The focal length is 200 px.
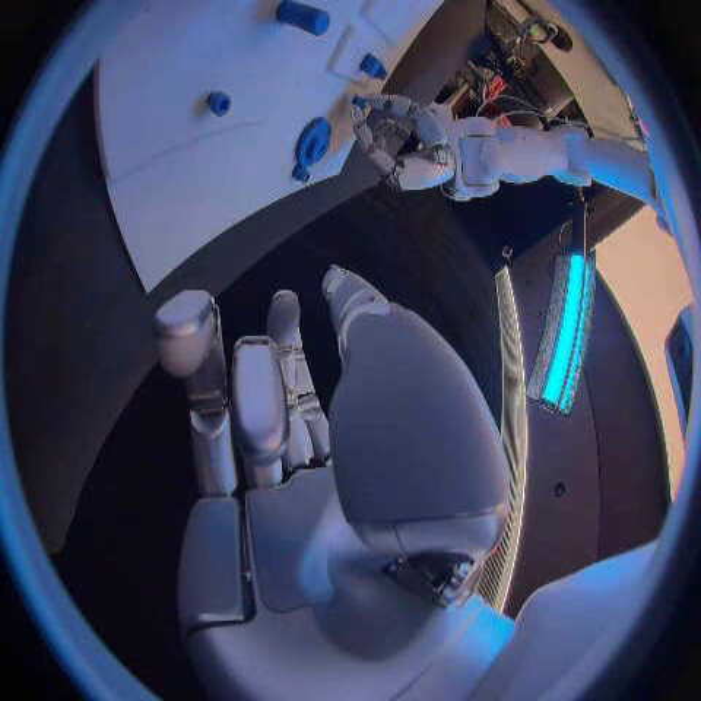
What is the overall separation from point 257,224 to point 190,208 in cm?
13.8

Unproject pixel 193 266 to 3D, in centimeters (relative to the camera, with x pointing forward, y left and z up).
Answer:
(18.8, 18.5, 8.1)

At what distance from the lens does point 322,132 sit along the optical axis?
19.9 cm

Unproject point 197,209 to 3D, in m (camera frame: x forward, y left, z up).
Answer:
(0.141, 0.145, 0.111)

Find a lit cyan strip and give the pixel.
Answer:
[564,329]

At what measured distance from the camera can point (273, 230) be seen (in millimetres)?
318

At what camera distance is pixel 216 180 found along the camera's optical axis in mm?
139

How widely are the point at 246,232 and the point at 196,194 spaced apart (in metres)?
0.123

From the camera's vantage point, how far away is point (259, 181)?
193mm

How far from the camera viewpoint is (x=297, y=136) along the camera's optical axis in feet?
0.601

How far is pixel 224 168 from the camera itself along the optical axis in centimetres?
13.6

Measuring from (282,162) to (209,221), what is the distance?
0.110m

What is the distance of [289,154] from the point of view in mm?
199

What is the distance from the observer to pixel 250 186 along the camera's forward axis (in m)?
0.185
